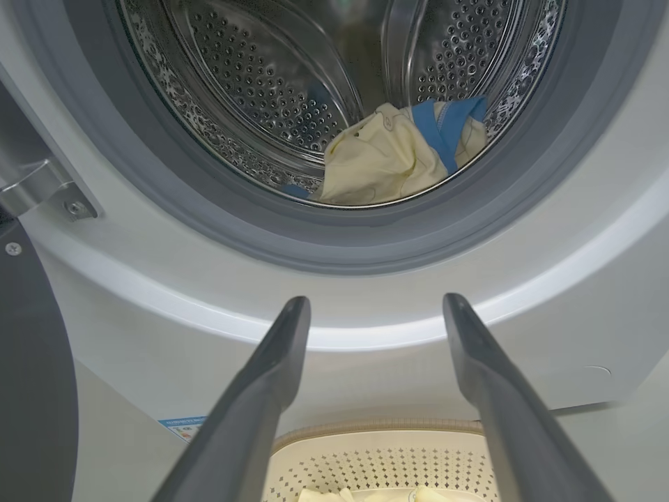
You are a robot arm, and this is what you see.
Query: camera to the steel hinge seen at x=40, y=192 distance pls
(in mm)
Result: 212
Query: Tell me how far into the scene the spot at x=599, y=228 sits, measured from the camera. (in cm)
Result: 23.3
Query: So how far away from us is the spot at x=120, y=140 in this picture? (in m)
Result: 0.218
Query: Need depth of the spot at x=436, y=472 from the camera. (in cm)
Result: 35.8
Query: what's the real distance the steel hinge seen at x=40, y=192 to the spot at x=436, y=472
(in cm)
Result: 42.8
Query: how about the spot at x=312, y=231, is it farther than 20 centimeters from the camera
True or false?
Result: true
